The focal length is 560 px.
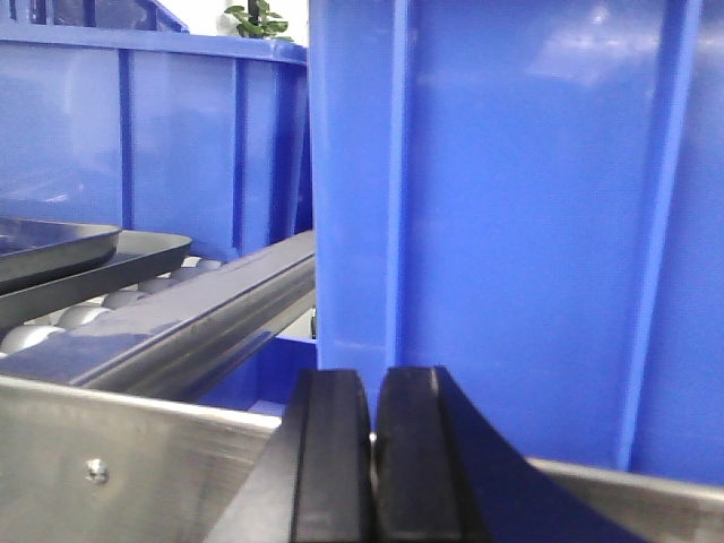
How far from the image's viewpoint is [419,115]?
0.163 m

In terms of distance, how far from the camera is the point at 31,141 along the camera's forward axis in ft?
1.521

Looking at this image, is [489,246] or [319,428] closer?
[319,428]

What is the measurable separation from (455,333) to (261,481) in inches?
4.38

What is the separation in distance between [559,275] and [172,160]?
0.371 meters

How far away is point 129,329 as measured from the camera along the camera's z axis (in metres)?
0.244

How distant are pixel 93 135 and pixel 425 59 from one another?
387 millimetres

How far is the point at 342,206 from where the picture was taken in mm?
179

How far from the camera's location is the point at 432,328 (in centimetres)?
18.1

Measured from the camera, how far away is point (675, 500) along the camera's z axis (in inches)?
5.88

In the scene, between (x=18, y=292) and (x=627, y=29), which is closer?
(x=627, y=29)

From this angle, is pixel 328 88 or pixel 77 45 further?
pixel 77 45

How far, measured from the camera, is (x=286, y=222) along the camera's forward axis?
489 mm

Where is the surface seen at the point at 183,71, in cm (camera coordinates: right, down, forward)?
(-13.3, -13.6, 42.2)

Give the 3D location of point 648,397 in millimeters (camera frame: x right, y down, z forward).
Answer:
(86, 43, 169)

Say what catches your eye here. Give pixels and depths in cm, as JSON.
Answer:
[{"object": "divider bar", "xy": [216, 311], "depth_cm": 29.0}]

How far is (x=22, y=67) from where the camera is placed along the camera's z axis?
44.8cm

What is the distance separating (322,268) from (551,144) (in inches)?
3.23
